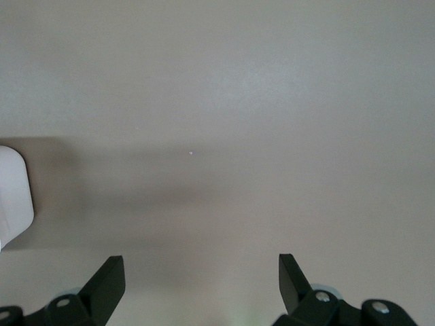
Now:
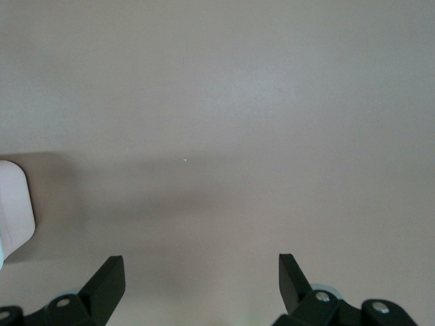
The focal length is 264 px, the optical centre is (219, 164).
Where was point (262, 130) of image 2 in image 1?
[271, 125]
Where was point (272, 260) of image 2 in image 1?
[272, 259]
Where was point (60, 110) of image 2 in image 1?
[63, 95]
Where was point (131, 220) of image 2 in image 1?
[133, 212]
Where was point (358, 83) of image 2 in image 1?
[374, 81]
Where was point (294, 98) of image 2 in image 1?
[307, 93]
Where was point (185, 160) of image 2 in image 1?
[190, 153]
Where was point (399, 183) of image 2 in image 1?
[408, 186]
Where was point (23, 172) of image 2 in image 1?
[22, 159]
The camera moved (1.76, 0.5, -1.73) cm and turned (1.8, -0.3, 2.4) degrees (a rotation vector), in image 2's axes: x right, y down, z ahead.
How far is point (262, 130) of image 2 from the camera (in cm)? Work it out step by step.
Match in image 1: (271, 125)
Lens distortion: small
Corrected for the turn = (271, 125) rotated by (-1.8, 0.3, -2.4) degrees = (271, 131)
Disparity in x = 271 - 262 = 9 px, too small to triangulate
Depth ≈ 57.7 cm
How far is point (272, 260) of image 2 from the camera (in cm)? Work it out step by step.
Match in image 1: (272, 259)
Lens distortion: small
Corrected for the turn = (272, 259) rotated by (-1.8, 0.3, -2.4) degrees = (278, 266)
Disparity in x = 278 - 272 = 6 px, too small to triangulate
Depth ≈ 63.0 cm
